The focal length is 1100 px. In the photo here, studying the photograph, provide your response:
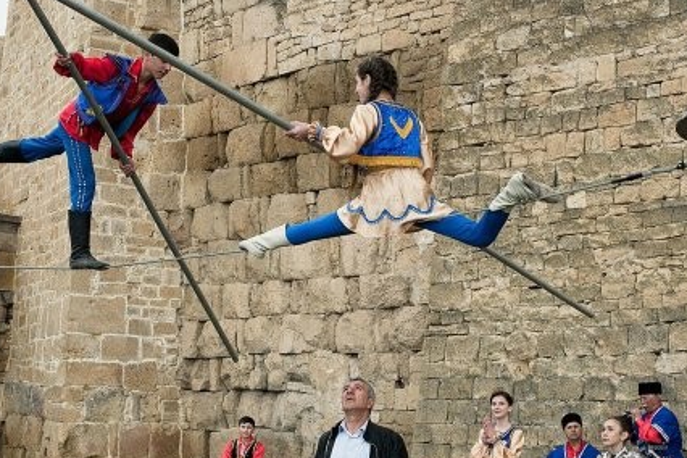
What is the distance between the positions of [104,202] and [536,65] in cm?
523

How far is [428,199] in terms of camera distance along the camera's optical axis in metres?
5.32

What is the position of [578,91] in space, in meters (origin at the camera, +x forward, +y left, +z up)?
(9.13, -1.96, 1.15)

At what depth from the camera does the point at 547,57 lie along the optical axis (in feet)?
30.8

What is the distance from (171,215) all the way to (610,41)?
5.67 metres

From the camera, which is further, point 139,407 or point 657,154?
point 139,407

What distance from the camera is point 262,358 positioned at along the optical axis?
11.6 m

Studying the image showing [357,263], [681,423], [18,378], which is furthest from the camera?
[18,378]

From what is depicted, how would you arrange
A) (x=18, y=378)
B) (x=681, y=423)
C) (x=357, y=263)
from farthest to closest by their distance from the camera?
(x=18, y=378)
(x=357, y=263)
(x=681, y=423)

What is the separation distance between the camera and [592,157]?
8935 millimetres

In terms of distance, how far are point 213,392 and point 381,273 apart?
264cm

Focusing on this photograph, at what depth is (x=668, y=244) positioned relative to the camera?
27.6 ft

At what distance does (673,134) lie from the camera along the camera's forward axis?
8.57 meters

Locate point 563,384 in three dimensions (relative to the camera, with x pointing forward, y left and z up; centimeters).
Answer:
(881, -178, -126)

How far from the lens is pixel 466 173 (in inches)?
383

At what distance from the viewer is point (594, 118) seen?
899cm

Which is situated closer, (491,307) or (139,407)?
(491,307)

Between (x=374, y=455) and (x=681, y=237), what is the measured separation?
432cm

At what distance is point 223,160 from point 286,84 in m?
1.18

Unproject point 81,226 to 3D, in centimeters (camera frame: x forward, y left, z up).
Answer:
(647, 151, 1)

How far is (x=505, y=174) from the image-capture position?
9.51 meters

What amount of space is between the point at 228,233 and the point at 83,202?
5724 millimetres

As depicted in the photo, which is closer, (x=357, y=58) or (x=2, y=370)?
(x=357, y=58)
